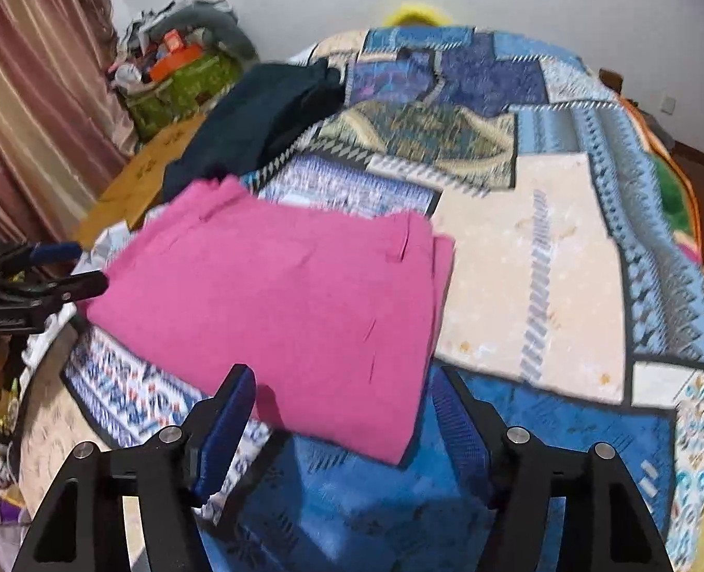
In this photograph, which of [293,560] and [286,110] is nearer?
[293,560]

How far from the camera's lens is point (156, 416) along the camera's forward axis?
0.124m

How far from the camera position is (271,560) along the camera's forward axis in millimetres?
89

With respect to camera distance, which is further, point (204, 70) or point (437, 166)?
point (204, 70)

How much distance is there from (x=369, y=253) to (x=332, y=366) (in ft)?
0.261

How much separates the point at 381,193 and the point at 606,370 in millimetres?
253

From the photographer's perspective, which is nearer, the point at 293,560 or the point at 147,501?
the point at 147,501

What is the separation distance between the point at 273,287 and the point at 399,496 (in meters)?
0.125

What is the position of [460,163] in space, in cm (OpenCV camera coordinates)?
(12.6, -14.2, 33.7)

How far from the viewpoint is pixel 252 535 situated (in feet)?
0.313

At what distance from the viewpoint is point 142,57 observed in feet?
3.840

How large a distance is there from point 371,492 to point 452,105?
0.511 meters

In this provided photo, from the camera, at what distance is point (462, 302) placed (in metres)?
0.203

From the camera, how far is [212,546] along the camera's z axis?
9.1cm

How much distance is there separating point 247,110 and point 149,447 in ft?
1.698

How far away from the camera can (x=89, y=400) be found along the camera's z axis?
13.1 cm

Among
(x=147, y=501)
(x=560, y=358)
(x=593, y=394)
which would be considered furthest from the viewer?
(x=560, y=358)

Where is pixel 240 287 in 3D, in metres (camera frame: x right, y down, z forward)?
(-0.064, 0.001, 0.177)

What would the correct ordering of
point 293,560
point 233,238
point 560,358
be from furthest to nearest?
point 233,238, point 560,358, point 293,560

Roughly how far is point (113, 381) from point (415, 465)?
16.6 centimetres

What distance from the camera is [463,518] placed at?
3.96 inches

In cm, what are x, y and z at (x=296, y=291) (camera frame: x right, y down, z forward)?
(-3.0, 0.3, 17.3)

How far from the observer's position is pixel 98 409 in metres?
0.127
